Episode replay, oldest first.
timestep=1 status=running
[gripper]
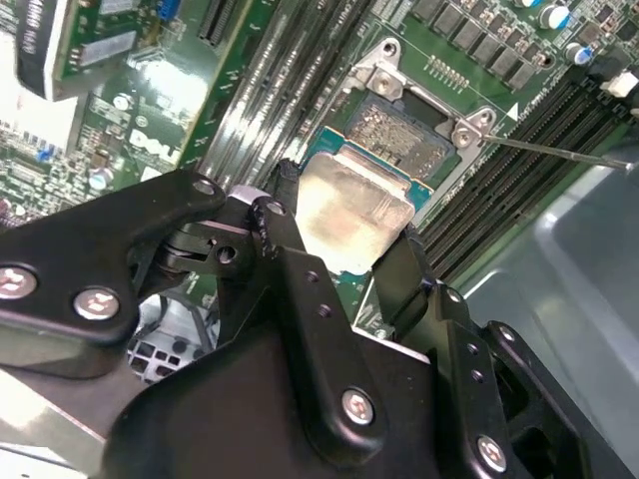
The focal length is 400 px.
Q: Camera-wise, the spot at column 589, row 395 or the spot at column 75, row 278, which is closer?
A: The spot at column 75, row 278
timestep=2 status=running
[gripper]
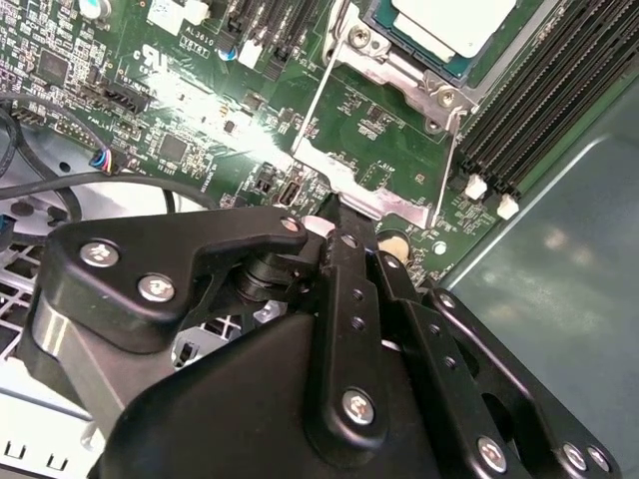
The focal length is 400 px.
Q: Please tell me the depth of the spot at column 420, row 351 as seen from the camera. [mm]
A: ~85 mm
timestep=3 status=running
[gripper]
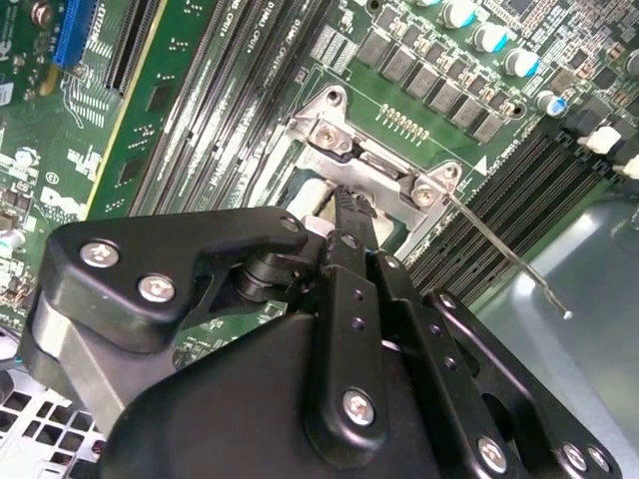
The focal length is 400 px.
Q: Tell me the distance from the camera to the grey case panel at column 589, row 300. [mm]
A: ~155 mm
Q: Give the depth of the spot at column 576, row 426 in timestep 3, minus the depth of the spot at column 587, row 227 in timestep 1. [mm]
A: -100 mm
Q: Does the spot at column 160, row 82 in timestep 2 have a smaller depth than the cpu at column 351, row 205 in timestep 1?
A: No
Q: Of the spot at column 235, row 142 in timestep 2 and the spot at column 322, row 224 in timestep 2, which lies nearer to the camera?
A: The spot at column 322, row 224 in timestep 2
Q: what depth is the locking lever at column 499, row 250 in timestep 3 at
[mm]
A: ~178 mm
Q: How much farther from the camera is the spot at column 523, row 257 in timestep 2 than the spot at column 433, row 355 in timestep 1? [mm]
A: 110 mm
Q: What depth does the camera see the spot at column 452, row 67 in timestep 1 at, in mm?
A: ~172 mm
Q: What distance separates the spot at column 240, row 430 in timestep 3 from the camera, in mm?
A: ~57 mm
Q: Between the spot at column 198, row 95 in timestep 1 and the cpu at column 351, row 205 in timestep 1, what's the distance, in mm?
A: ~96 mm
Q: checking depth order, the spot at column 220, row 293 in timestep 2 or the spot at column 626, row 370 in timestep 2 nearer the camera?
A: The spot at column 220, row 293 in timestep 2
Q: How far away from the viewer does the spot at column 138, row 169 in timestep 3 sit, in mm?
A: ~147 mm
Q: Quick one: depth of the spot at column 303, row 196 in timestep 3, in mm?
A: ~158 mm
